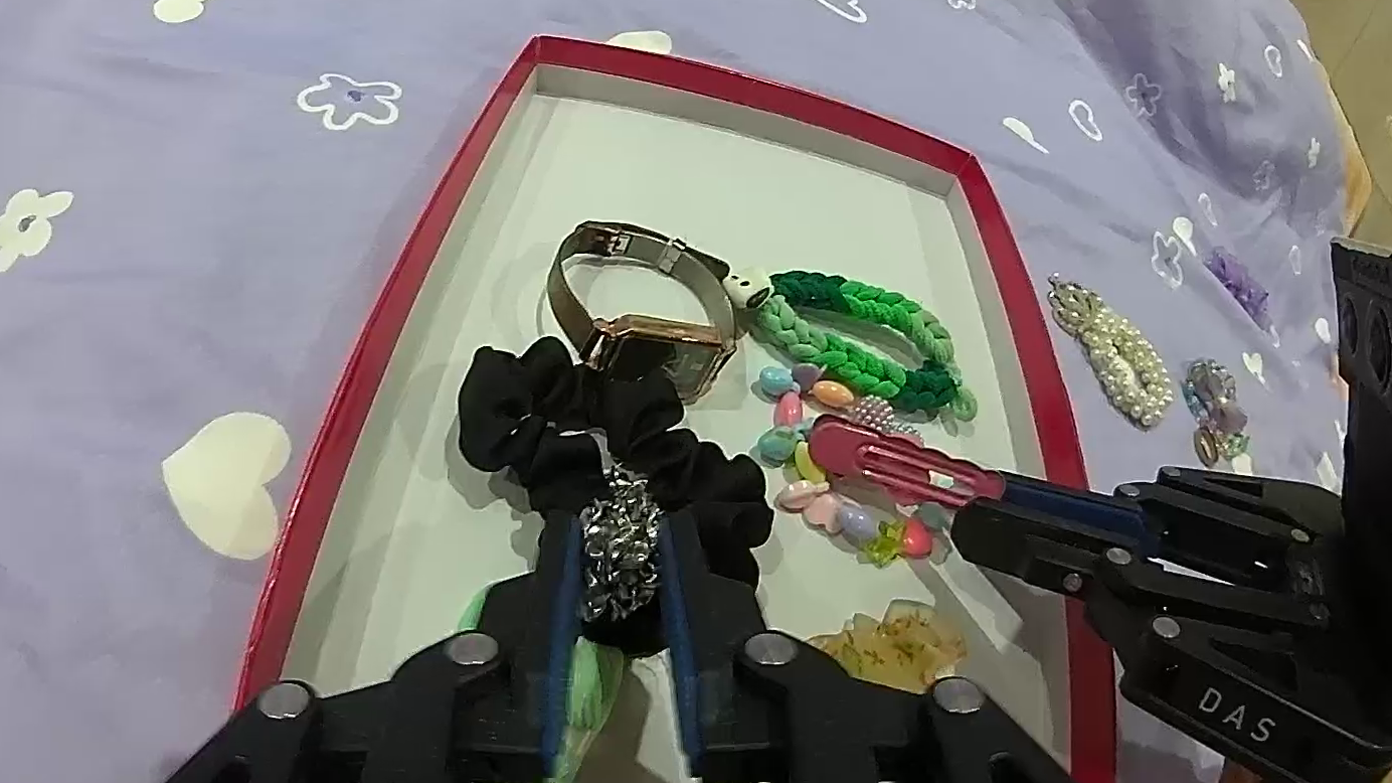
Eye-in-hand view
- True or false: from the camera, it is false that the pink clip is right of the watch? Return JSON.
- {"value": "false"}
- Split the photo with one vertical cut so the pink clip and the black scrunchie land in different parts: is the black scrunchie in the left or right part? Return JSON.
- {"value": "left"}
